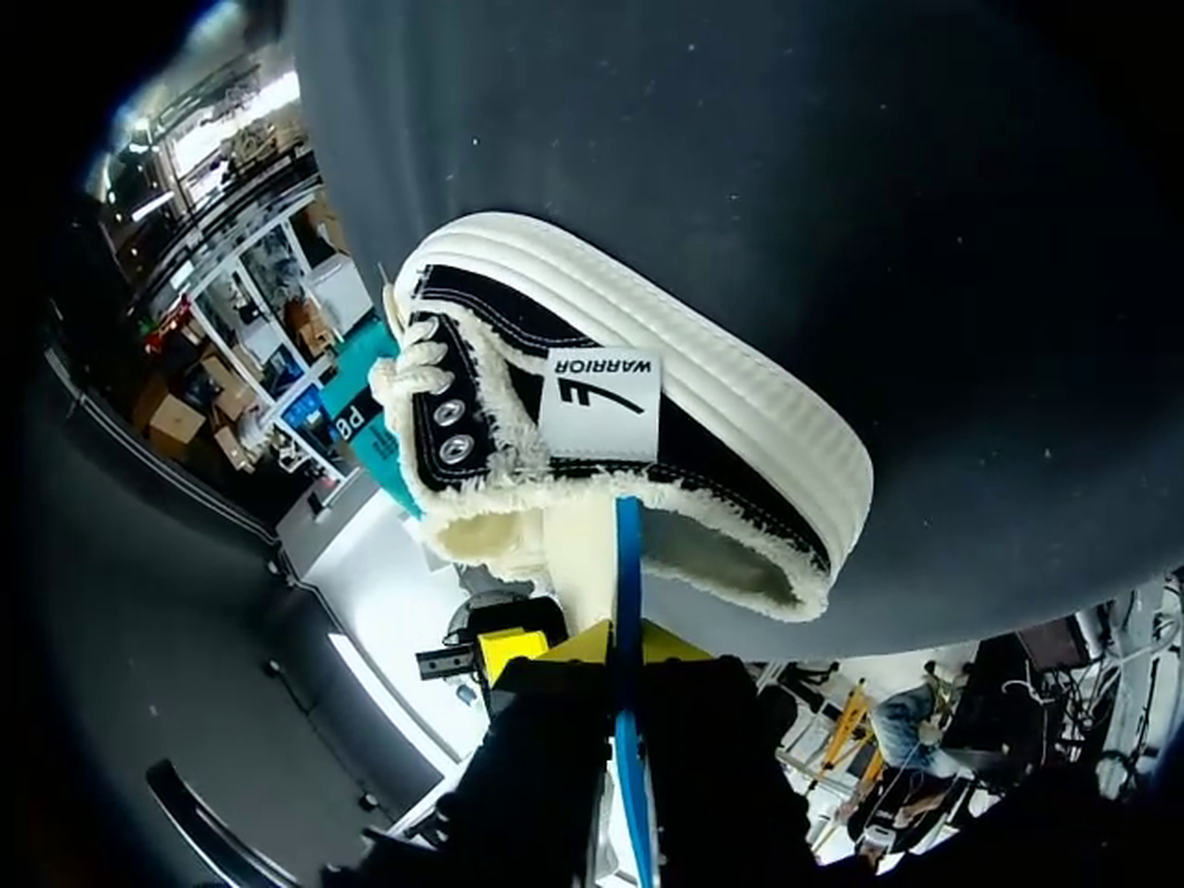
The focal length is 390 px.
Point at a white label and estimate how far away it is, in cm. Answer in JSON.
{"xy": [602, 393], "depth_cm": 10.3}
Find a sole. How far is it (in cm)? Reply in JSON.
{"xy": [753, 406], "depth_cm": 9.6}
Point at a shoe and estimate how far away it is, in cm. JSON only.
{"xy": [753, 491], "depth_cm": 9.6}
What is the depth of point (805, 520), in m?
0.096
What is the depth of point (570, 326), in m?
0.115
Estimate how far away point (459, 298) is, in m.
0.134
